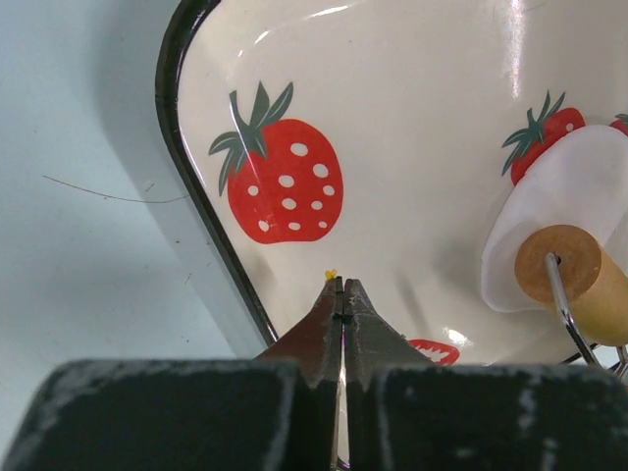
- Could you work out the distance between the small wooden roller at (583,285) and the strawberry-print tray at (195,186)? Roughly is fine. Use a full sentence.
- The distance of the small wooden roller at (583,285) from the strawberry-print tray at (195,186) is about 17cm.
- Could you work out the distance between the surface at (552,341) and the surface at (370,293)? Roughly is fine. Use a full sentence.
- The distance of the surface at (552,341) from the surface at (370,293) is about 16cm.
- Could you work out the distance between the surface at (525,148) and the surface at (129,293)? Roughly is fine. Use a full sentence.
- The distance of the surface at (525,148) from the surface at (129,293) is about 18cm.
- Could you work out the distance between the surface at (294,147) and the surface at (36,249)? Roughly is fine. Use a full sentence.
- The distance of the surface at (294,147) from the surface at (36,249) is about 9cm.
